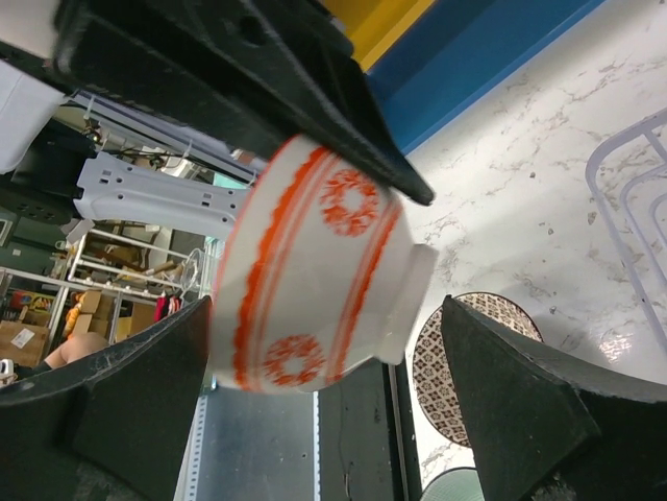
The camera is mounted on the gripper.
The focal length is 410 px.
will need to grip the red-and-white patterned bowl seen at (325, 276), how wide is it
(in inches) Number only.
2.8
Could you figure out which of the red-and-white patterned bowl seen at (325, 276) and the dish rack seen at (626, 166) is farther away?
dish rack
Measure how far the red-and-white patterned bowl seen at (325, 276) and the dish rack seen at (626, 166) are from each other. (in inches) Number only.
12.6
